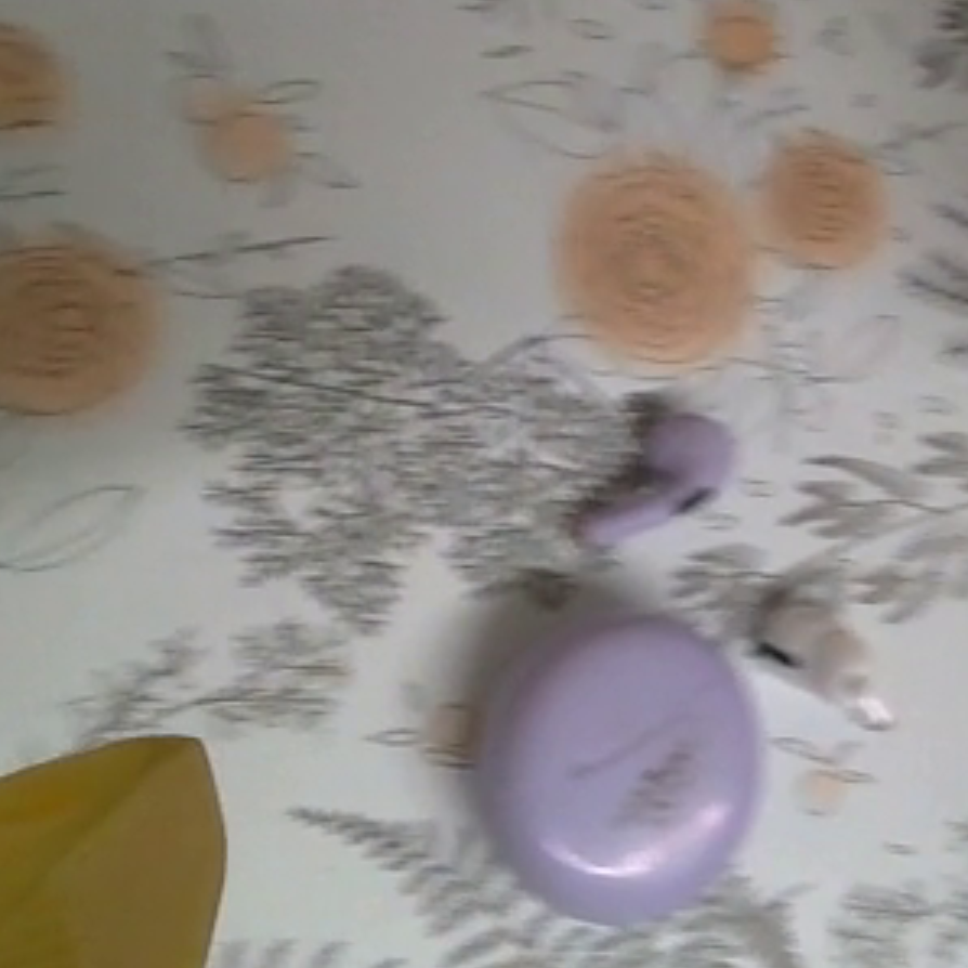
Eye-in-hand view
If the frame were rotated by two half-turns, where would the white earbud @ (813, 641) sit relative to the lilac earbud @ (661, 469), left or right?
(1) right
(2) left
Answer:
(1) right
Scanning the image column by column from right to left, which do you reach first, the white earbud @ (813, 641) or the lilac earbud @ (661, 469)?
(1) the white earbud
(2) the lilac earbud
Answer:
(1) the white earbud
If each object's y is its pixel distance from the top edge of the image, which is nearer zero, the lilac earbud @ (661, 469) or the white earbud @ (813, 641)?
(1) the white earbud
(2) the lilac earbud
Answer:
(2) the lilac earbud
